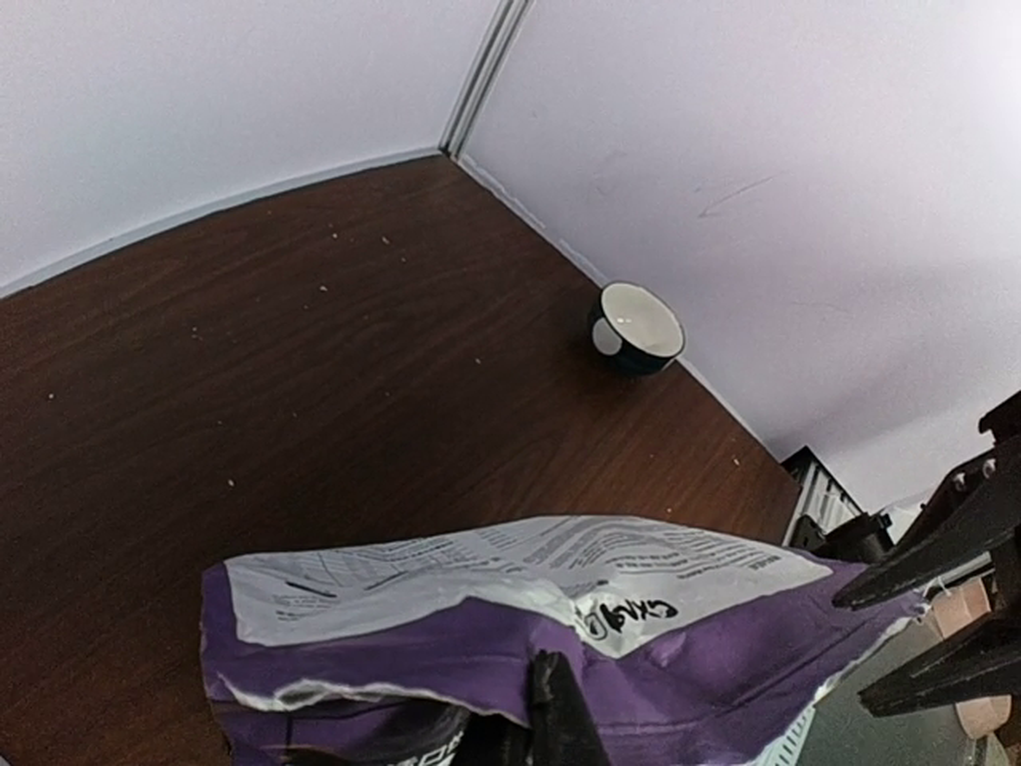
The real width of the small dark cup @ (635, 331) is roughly 103 mm.
